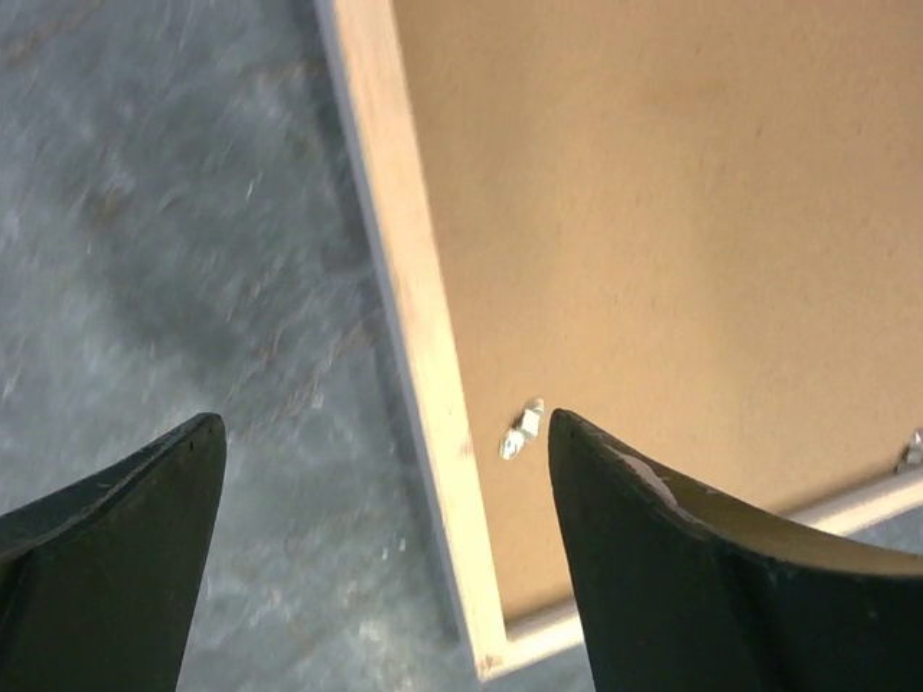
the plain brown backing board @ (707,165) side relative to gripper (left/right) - right
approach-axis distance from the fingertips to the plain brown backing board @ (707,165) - 97 mm
